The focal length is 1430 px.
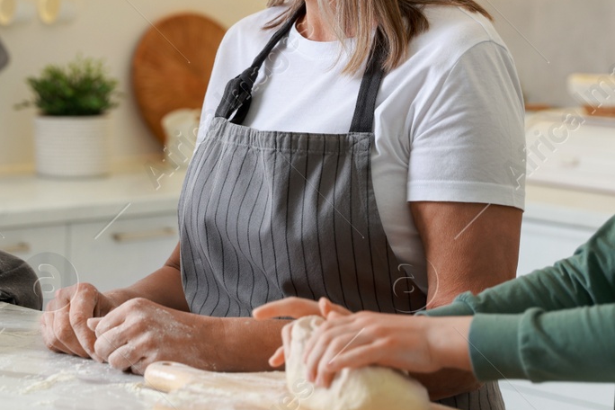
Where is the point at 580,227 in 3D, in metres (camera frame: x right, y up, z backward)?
(0.56, -0.04, -2.97)

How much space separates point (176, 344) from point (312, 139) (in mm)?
305

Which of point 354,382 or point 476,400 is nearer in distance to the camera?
point 354,382

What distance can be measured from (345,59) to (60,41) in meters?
1.97

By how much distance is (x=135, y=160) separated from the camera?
361 cm

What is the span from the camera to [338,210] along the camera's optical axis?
153 centimetres

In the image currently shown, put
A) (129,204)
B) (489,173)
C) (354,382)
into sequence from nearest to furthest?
(354,382)
(489,173)
(129,204)

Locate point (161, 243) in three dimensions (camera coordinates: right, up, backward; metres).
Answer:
(-0.33, -0.09, -3.19)

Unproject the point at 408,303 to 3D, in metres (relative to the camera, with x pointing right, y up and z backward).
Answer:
(0.11, -0.11, -1.56)

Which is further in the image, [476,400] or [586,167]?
[586,167]

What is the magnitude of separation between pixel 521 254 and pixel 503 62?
5.20 ft

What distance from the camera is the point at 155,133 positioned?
142 inches

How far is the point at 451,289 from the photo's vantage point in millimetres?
1472

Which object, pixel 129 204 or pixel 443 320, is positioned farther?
pixel 129 204

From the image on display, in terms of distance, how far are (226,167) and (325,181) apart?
14 cm

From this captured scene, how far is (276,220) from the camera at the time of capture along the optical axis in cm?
155

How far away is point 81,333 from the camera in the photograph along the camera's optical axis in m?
1.40

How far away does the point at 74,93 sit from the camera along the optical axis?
334cm

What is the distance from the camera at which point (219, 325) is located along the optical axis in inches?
55.7

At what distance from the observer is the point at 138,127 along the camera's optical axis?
11.8ft

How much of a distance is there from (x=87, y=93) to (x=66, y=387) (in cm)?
211

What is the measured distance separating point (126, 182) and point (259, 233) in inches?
71.0

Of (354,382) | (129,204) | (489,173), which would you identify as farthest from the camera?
(129,204)
